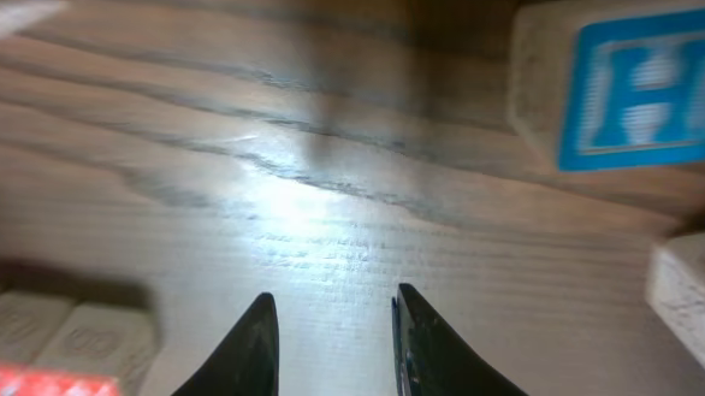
[request] Where is the small pale wooden cube at (x=102, y=343) relative to my fingertips, in my own frame?
[reply] left 8.2 centimeters, down 4.4 centimeters, forward 3.2 centimeters
[request] Compute the displacement from the fingertips to the block at (x=9, y=334) in the end-effector frame.
[reply] left 11.4 centimeters, down 3.8 centimeters, forward 3.1 centimeters
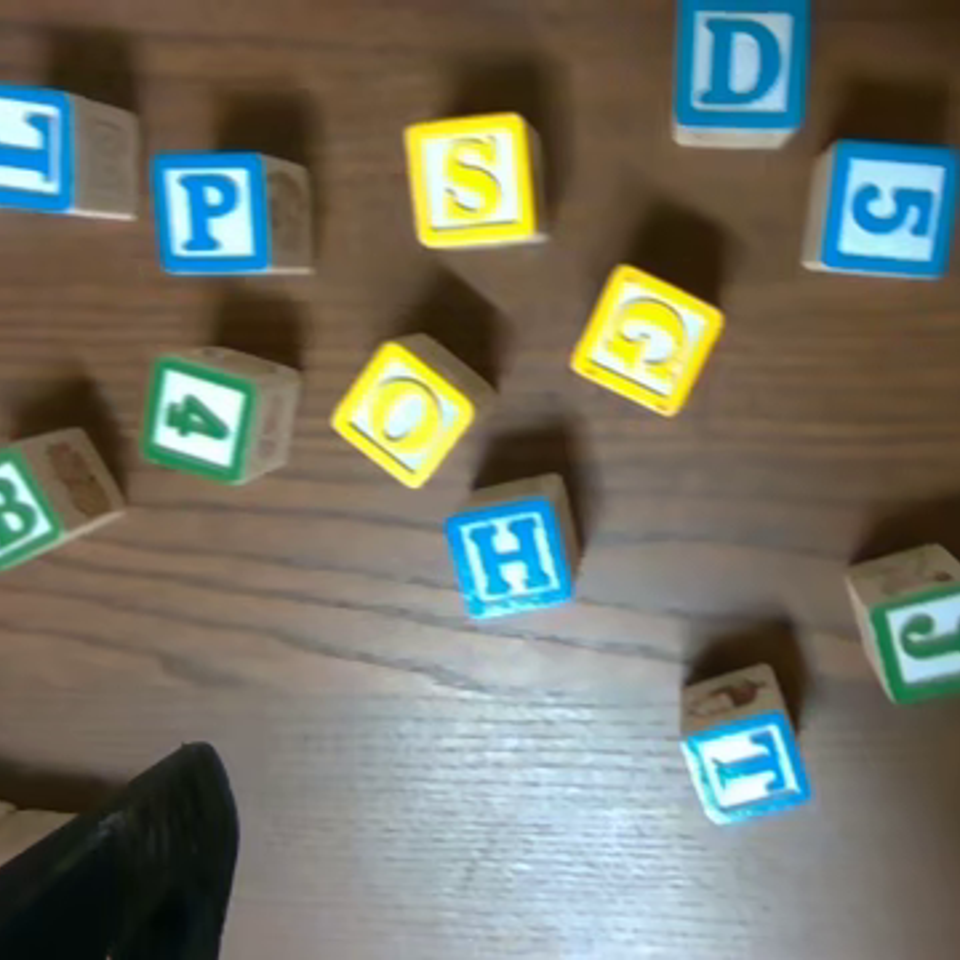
[request] Where is the yellow cube at (x=654, y=329) relative to my fingertips, in my own frame?
[reply] right 1.6 centimeters, up 1.4 centimeters, forward 14.4 centimeters
